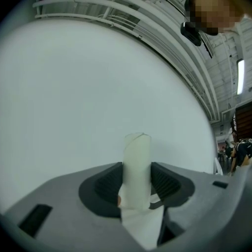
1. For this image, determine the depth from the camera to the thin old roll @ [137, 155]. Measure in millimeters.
I'd say 104mm.
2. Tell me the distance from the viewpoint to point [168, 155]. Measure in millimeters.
Maybe 311mm.
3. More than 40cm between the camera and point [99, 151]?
no
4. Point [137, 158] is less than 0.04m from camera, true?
no
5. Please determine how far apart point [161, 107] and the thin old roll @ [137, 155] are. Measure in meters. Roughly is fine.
Estimated: 0.39m.
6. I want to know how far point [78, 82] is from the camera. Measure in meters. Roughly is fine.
The camera is 0.23m from point [78, 82].
